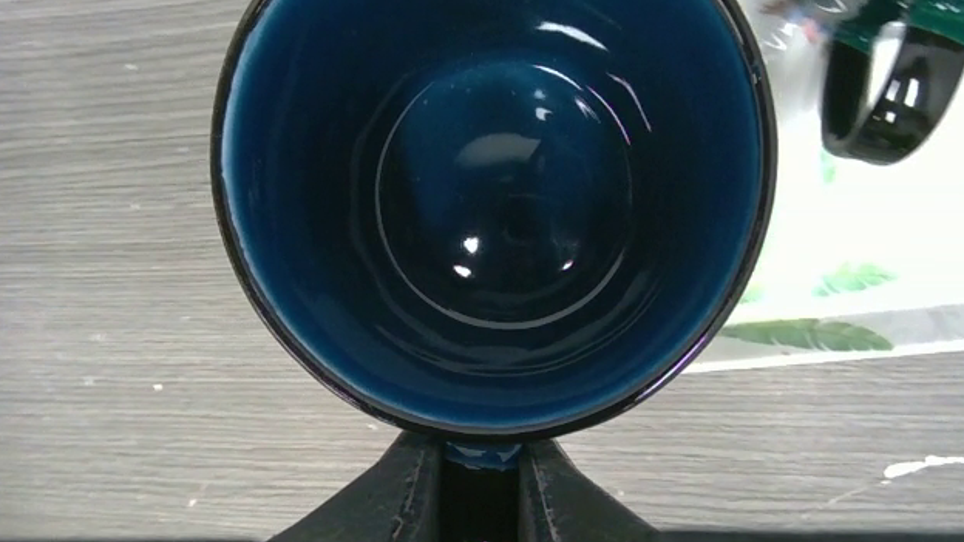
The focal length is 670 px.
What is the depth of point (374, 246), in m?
0.140
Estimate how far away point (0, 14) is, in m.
0.256
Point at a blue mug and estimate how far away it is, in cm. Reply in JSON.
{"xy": [495, 133], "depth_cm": 13.8}
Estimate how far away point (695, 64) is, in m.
0.107
